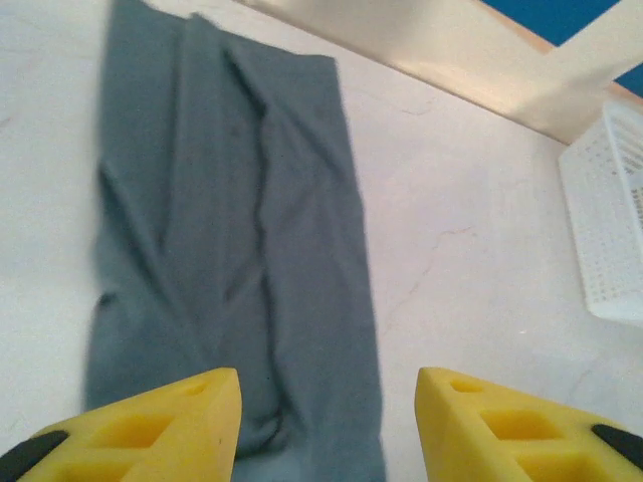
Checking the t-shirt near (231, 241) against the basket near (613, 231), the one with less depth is the t-shirt.
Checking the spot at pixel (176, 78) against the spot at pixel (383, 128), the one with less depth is the spot at pixel (176, 78).
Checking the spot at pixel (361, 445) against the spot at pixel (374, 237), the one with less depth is the spot at pixel (361, 445).
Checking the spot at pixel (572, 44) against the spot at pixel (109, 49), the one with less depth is the spot at pixel (109, 49).
